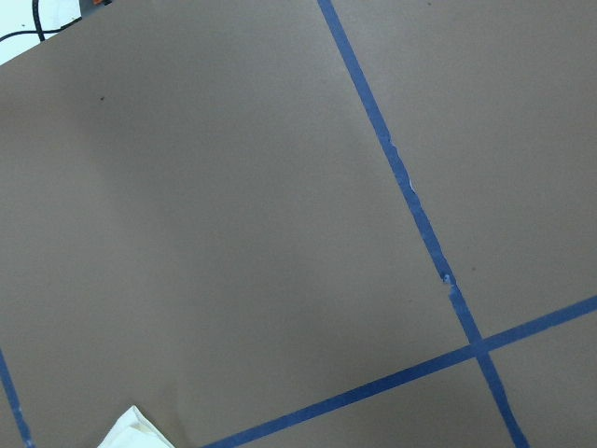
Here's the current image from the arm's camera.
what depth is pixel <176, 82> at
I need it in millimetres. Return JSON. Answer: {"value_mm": 384}
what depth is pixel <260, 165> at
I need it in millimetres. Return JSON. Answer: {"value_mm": 368}
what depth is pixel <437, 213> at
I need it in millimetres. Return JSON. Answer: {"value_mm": 342}
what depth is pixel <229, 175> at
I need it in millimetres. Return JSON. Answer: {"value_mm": 371}
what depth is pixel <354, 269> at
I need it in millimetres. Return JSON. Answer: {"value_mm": 350}
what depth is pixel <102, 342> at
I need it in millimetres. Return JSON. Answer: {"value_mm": 381}
